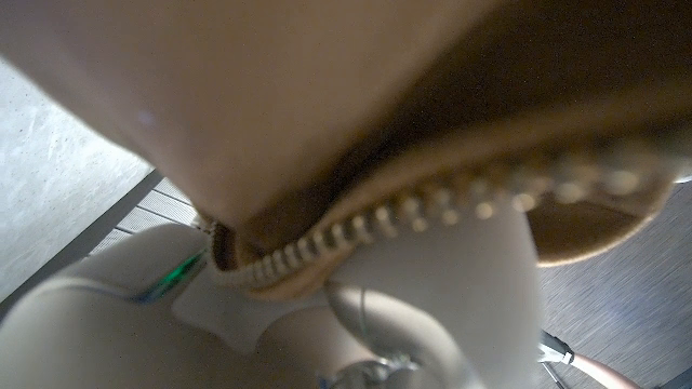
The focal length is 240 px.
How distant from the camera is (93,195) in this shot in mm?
1167

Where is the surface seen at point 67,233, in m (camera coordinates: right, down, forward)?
(-1.273, 0.145, 1.115)

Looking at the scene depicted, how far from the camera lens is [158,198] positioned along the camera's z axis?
68.01 inches

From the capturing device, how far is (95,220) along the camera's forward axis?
4.396ft

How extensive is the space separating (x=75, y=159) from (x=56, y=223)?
314mm

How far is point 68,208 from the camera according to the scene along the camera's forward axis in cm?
100.4

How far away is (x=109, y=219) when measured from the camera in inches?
54.67

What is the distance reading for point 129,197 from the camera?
1.582 meters

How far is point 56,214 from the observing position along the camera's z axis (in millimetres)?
951

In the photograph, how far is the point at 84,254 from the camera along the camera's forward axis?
118.4cm

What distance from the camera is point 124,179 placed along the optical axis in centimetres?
143.9

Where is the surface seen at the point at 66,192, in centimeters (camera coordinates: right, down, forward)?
(-107.3, -2.7, 93.5)

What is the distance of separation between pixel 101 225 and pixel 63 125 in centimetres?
84.6

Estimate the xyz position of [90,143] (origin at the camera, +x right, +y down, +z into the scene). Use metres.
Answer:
(-0.958, -0.202, 0.915)
